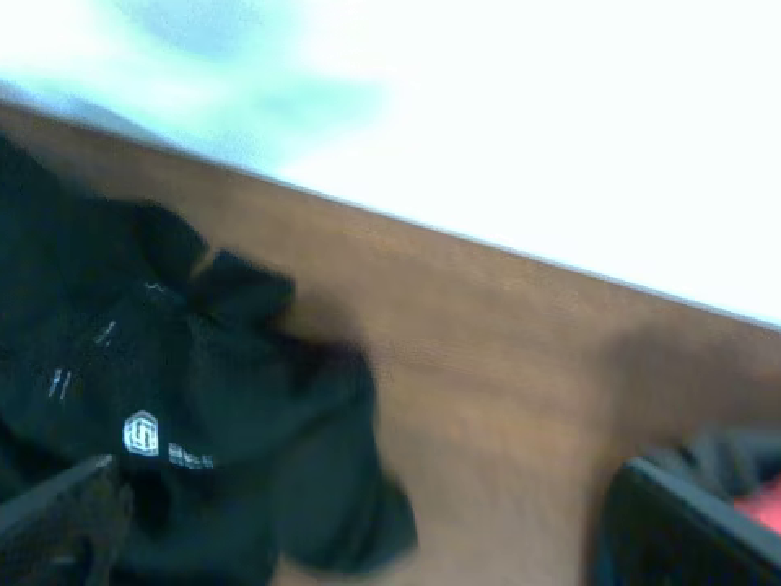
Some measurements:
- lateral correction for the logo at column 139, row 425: left
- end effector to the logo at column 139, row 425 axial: 18.5 cm
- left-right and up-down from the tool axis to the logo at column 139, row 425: 13.9 cm to the left / 13.7 cm down
